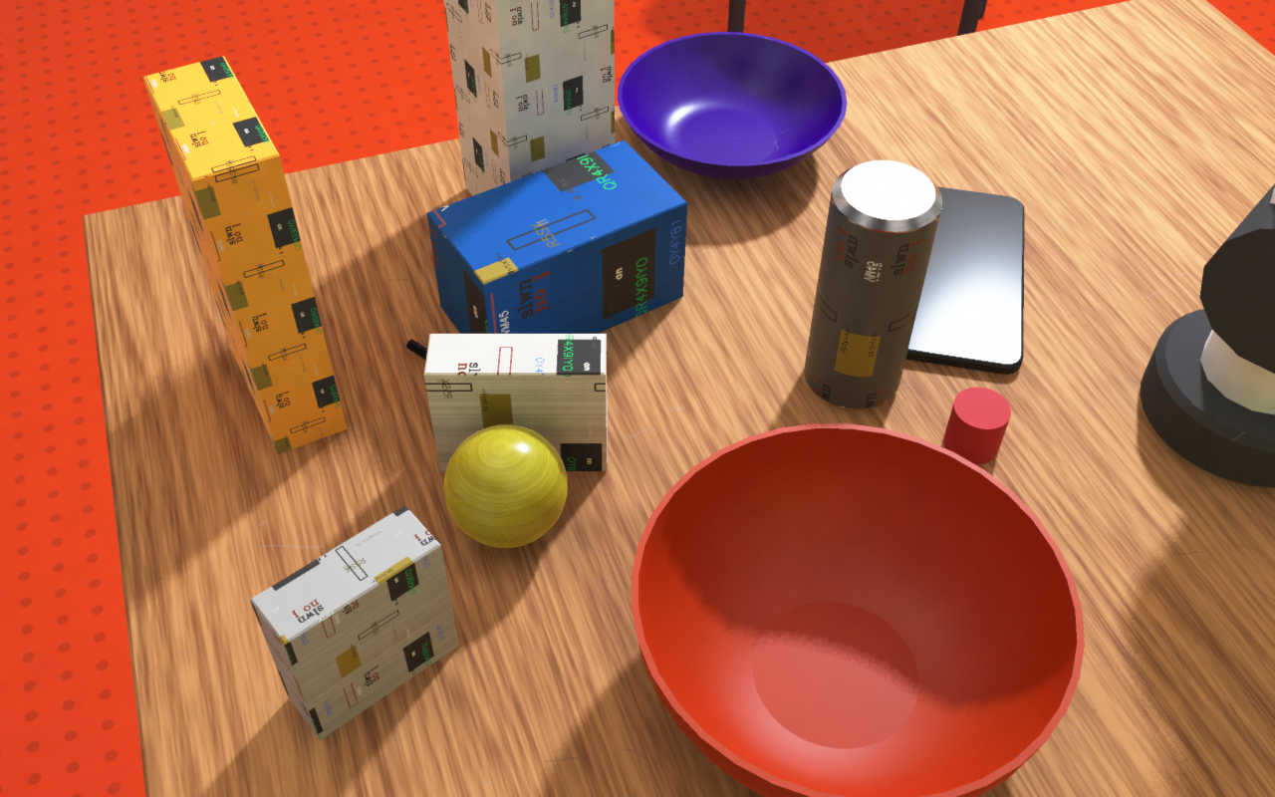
**Planning a pinch grasp: is the ball at (505, 486) narrower than the 7 cm finger gap? True or false?**
true

